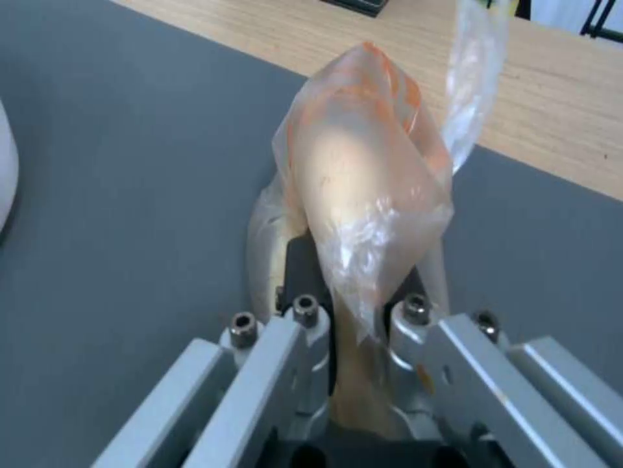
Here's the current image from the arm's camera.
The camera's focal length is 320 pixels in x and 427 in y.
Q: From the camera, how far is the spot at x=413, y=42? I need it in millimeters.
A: About 298 mm
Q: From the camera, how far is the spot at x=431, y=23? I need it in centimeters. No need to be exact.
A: About 32 cm
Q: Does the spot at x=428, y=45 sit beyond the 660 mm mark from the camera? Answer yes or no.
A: No
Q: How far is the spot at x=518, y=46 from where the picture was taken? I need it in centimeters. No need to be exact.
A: About 30 cm
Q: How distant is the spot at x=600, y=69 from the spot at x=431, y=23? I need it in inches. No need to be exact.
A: About 6 in
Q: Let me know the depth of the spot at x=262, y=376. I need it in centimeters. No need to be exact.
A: About 7 cm
